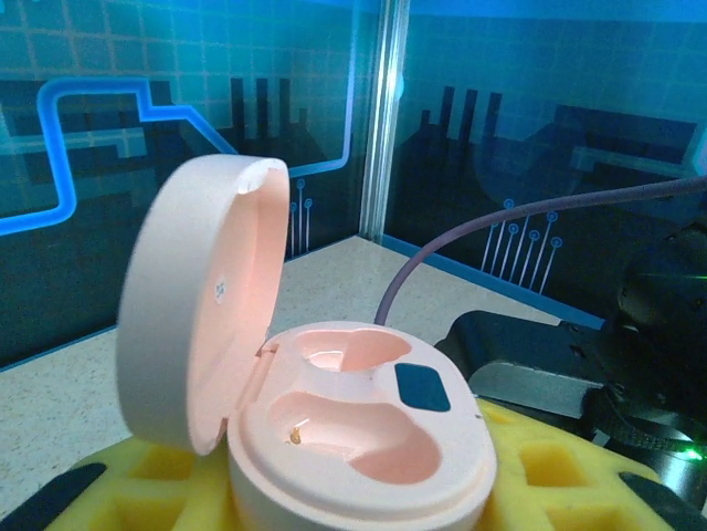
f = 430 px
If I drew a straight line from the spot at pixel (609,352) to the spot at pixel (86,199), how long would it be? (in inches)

21.2

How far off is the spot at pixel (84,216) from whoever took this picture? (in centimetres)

50.3

